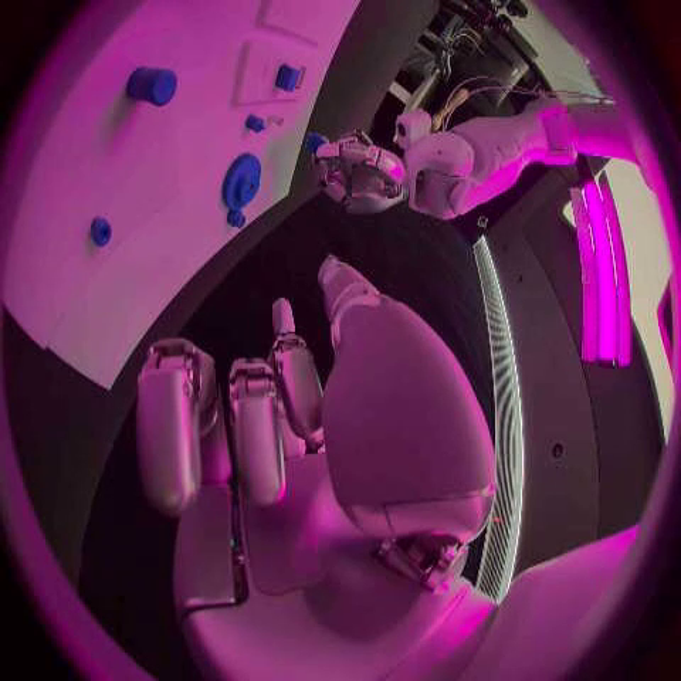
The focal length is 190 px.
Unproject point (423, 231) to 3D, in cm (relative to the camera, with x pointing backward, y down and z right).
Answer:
(-138.5, -71.7, 72.4)

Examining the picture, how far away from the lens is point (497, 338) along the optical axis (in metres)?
1.26

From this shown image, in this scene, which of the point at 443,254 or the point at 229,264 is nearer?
the point at 229,264

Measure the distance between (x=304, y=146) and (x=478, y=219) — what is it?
8.093ft

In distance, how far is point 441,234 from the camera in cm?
155.1

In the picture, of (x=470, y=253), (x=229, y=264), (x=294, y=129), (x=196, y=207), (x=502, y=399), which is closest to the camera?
(x=196, y=207)

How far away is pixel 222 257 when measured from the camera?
272mm

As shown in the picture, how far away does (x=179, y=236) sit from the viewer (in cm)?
14.8

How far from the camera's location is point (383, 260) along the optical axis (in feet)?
3.41

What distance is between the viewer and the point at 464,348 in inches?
44.28

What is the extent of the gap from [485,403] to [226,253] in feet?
5.08

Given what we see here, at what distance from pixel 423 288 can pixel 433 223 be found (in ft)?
2.77

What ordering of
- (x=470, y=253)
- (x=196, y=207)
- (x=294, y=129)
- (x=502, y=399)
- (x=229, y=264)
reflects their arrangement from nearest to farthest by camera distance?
(x=196, y=207) → (x=294, y=129) → (x=229, y=264) → (x=502, y=399) → (x=470, y=253)

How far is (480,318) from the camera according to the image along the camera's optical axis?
4.489 ft

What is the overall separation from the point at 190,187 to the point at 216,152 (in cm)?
3.8

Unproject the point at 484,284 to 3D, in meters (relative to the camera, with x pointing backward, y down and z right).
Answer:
(-1.567, -0.455, 1.516)

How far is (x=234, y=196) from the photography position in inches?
7.29

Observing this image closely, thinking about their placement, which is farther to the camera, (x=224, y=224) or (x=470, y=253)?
(x=470, y=253)

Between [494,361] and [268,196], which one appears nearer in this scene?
[268,196]

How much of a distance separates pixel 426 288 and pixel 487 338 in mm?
781

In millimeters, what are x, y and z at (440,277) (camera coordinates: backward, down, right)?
(-1262, -373, 775)

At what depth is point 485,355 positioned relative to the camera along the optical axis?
1.24m

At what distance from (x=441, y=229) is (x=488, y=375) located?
1.18m
